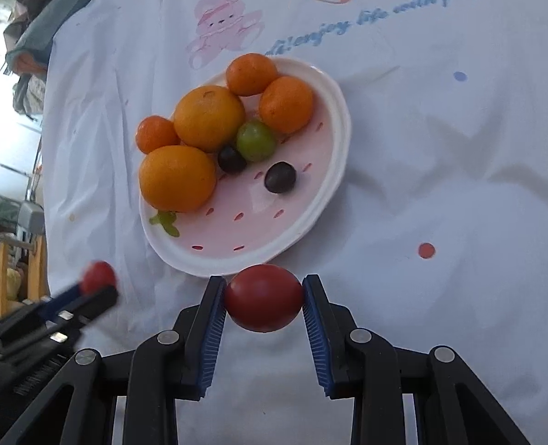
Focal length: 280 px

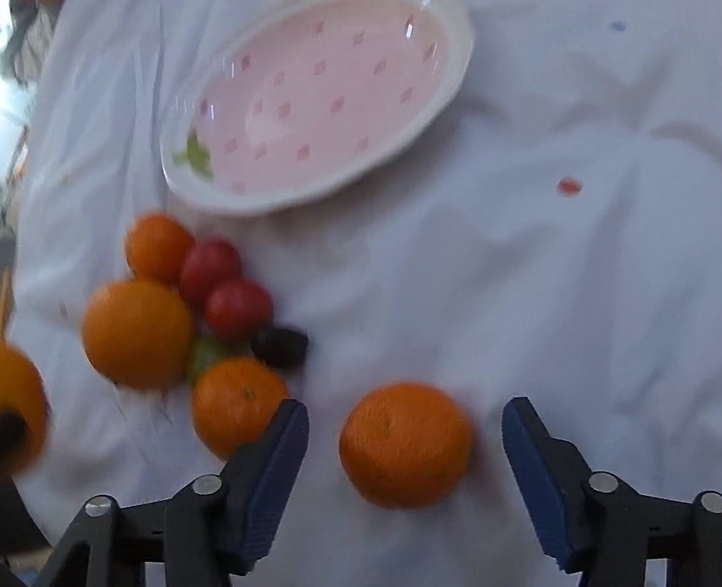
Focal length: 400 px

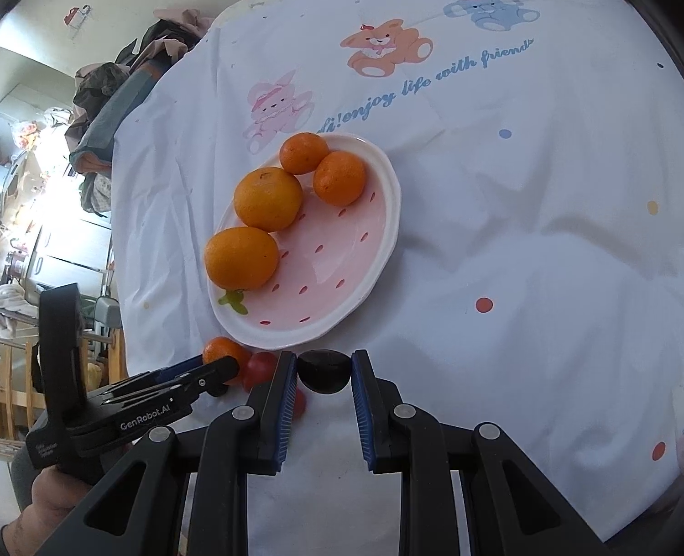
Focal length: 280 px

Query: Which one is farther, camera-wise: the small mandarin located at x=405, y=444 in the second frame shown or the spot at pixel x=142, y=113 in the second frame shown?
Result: the spot at pixel x=142, y=113 in the second frame shown
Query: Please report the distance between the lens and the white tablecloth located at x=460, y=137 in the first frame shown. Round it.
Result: ~15 centimeters
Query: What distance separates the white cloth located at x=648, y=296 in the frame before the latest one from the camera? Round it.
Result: ~12 centimeters
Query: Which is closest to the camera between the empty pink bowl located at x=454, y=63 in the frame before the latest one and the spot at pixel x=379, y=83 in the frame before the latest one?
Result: the empty pink bowl located at x=454, y=63 in the frame before the latest one
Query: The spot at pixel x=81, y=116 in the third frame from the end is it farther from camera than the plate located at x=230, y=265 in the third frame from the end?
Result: yes
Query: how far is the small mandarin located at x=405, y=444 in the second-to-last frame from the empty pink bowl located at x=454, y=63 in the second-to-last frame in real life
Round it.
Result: ~17 centimeters
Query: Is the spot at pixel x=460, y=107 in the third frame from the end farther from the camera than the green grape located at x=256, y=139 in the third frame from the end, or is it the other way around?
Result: the green grape located at x=256, y=139 in the third frame from the end
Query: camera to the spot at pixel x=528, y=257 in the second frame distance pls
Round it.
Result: ~14 centimeters
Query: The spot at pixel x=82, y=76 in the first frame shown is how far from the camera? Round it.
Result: ~37 centimeters
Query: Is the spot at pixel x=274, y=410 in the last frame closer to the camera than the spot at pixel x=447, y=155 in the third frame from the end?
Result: yes
